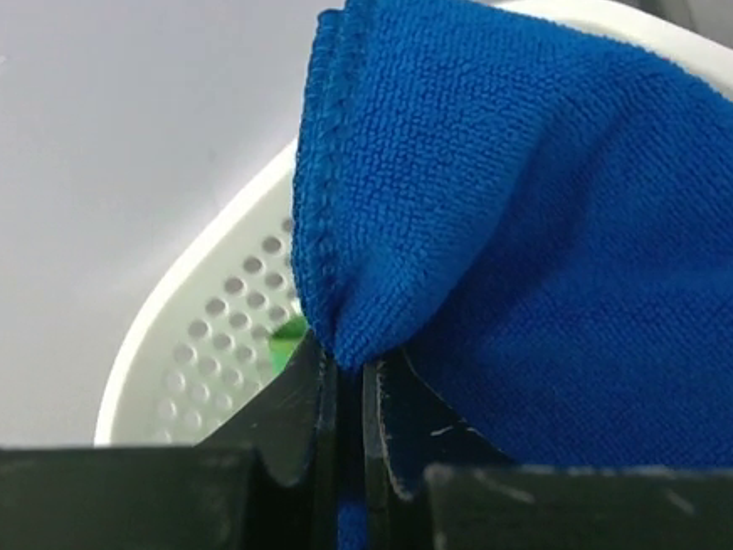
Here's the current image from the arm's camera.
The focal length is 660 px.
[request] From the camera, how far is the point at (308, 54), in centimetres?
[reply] Approx. 24.4 cm.
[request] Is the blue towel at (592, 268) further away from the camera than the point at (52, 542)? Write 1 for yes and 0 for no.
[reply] 1
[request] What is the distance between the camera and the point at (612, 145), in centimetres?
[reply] Approx. 12.4 cm.
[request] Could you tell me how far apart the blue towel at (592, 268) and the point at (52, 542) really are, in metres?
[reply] Approx. 0.117 m.
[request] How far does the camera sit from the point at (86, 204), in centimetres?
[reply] Approx. 24.1 cm.
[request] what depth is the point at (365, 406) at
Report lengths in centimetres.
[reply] Approx. 9.5 cm.
